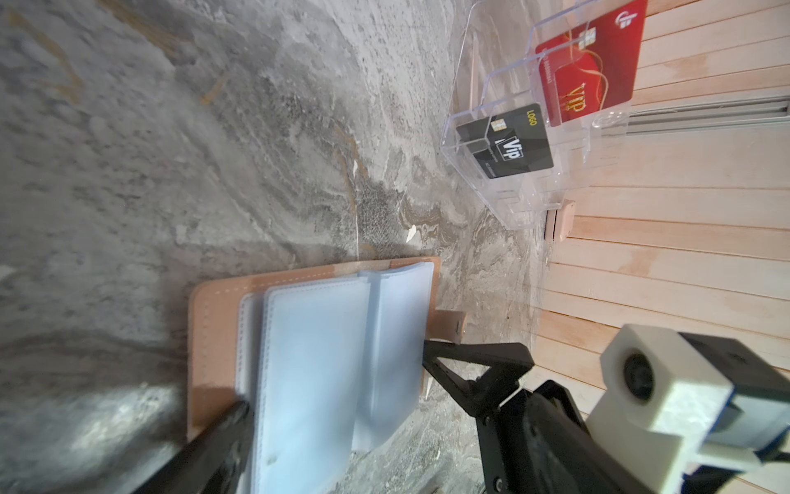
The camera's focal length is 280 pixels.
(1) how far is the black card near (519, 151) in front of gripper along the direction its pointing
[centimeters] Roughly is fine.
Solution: 16
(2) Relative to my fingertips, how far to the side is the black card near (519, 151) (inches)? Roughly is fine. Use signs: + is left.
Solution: -4
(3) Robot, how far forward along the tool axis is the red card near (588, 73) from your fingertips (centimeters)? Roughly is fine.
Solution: 16
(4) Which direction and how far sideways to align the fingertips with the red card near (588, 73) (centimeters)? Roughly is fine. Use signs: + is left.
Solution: -14
